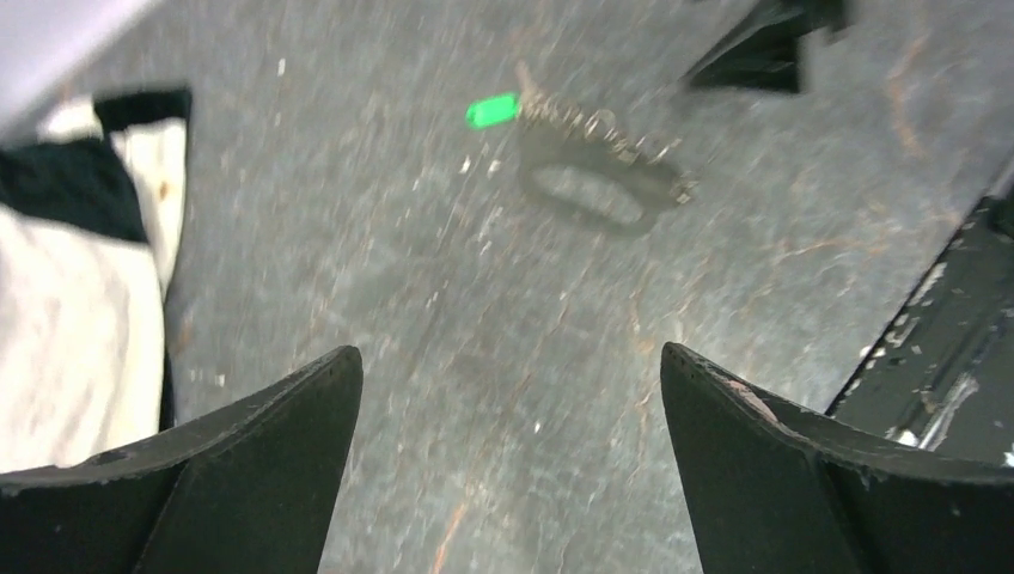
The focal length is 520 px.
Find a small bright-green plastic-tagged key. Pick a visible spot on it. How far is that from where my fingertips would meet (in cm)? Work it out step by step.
Where the fingertips would meet: pixel (508, 353), depth ≈ 14.9 cm
Small bright-green plastic-tagged key: pixel (494, 110), depth ≈ 45.8 cm
Ahead = object depth − fingertip depth = 45.8 − 14.9 = 30.9 cm
Right of the fingertips ≈ -1.7 cm
Down from the fingertips ≈ -17.7 cm
Distance = √(ahead² + right² + down²) = √(30.9² + (-1.7)² + (-17.7)²) = 35.7 cm
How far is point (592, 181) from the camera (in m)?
0.442
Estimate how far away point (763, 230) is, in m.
0.428
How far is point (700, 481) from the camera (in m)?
0.118
